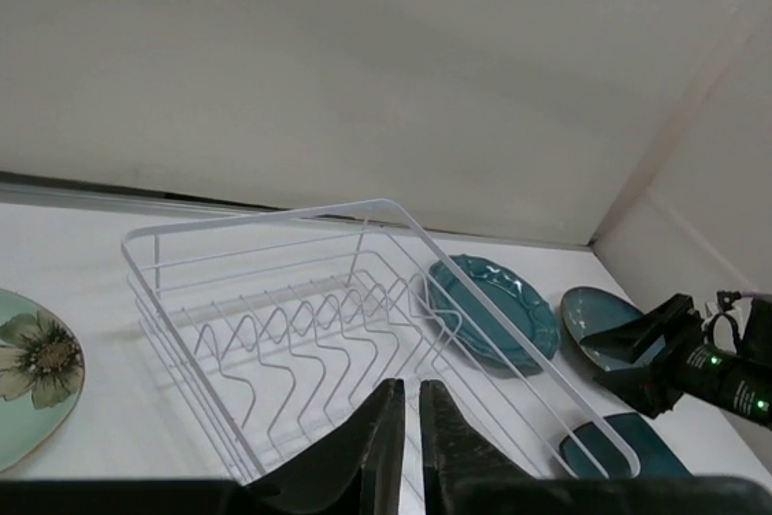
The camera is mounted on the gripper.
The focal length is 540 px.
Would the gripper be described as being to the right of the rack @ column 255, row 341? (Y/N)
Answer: Y
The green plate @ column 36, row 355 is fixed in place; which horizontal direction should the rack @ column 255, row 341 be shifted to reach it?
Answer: left
